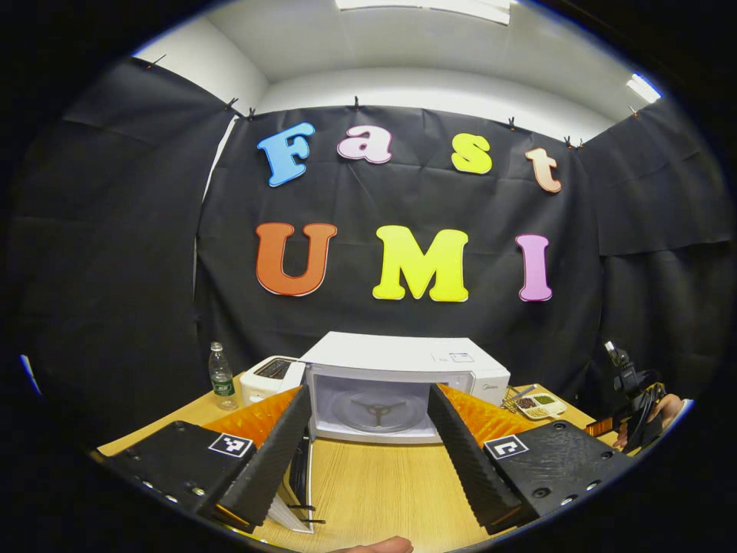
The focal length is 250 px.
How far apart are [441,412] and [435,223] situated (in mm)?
824

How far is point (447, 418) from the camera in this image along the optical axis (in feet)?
0.333

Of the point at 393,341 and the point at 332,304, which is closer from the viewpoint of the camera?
the point at 393,341

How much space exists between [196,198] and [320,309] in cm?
71.7

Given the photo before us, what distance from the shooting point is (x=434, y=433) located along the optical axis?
434mm

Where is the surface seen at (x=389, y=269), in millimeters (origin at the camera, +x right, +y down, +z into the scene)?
(72, -25, 836)

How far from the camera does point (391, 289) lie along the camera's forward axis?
82.7 cm

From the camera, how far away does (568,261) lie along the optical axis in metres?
0.782

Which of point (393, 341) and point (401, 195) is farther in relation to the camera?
point (401, 195)

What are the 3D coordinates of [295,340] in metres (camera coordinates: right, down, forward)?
(-0.261, 0.256, 0.815)

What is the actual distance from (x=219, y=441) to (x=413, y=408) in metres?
0.589

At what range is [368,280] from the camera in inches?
32.84

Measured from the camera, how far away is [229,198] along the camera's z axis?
849mm

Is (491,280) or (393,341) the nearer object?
(393,341)

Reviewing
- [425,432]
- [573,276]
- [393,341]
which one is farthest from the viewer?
[573,276]

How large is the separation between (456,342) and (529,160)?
39.99 inches

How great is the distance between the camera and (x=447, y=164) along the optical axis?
2.834ft

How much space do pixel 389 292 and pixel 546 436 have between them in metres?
0.771

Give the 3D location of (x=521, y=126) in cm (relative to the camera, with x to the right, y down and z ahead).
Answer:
(80.3, -91.7, 87.6)

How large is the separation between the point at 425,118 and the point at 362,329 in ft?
3.438

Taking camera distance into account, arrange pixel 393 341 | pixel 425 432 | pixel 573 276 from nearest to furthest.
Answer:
pixel 425 432, pixel 393 341, pixel 573 276

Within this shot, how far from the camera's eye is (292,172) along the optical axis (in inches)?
34.72

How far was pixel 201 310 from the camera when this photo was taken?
80.4cm
